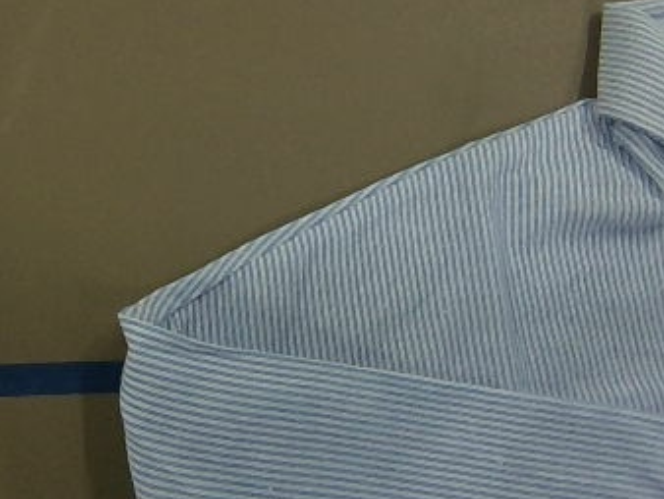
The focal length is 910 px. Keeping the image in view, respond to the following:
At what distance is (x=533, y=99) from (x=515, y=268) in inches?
2.36

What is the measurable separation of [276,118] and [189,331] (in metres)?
0.076

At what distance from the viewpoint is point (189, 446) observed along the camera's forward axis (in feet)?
0.906

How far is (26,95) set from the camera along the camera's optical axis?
287mm

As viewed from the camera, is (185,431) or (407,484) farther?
(407,484)

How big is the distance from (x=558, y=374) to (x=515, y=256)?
0.135 feet

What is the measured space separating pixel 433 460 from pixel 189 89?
145mm

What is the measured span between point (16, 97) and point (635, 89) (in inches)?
8.12

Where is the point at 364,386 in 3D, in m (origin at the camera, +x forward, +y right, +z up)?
(0.298, 0.010, -0.044)

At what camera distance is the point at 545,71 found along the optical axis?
326mm

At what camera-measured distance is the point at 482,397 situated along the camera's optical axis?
308 mm

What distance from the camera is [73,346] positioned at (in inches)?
11.15

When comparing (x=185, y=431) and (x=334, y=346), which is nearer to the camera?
(x=185, y=431)

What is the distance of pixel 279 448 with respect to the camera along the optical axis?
0.288 meters

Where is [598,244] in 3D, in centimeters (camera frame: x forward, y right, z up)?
(32.1, 8.9, 0.2)

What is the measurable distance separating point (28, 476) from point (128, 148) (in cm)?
10.8

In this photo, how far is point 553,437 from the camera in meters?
0.311

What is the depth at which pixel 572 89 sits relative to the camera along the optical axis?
328 mm

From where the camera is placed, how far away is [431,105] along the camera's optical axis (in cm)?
31.5

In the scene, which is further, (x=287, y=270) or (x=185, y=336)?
(x=287, y=270)

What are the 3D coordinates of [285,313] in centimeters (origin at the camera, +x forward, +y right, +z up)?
(29.6, -1.5, -2.1)
